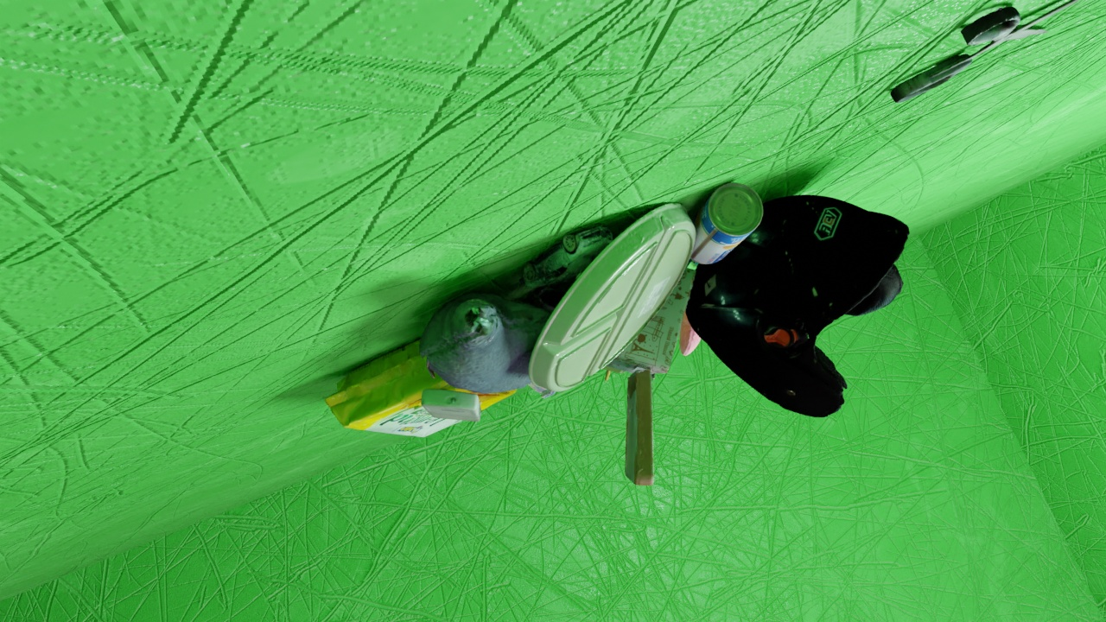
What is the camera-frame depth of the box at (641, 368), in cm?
97.6
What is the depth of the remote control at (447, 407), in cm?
86.6
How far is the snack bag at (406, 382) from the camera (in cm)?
99.5
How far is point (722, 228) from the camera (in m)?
0.786
